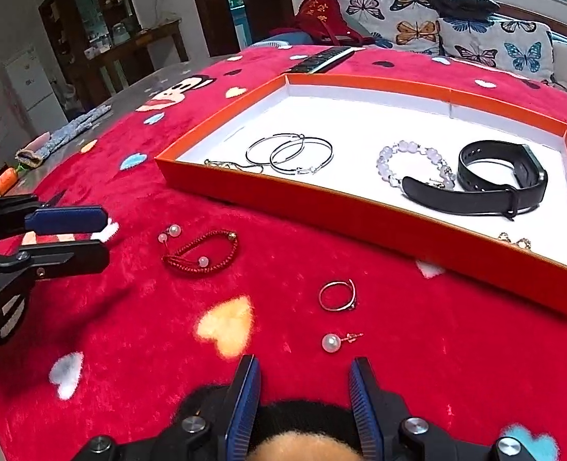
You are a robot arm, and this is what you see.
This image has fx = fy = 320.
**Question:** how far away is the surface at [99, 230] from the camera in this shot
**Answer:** 19.1 centimetres

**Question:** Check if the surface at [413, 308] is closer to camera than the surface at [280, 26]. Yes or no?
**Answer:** yes

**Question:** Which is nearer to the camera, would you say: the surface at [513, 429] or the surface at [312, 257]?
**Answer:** the surface at [513, 429]

